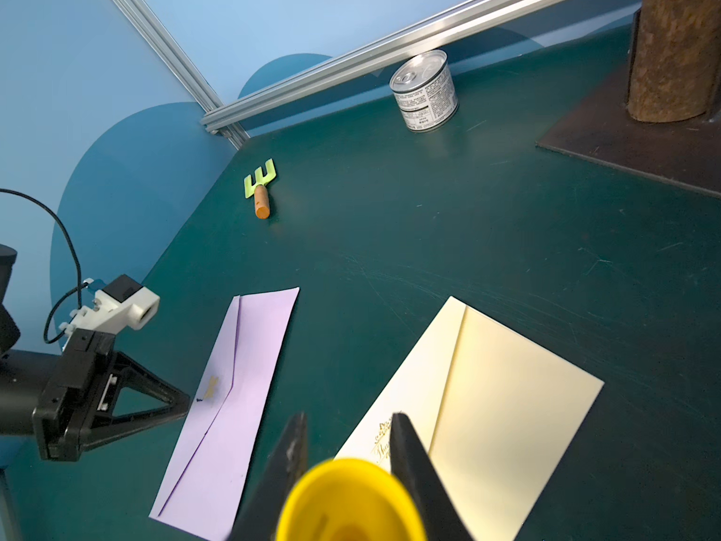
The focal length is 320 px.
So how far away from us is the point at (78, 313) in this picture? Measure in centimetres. 27.7 centimetres
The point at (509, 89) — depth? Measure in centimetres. 41.4 centimetres
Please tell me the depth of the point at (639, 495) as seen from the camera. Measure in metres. 0.180 metres
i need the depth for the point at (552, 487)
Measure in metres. 0.194 metres
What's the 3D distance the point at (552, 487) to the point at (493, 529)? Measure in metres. 0.040 metres
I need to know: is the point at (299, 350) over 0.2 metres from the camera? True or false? True
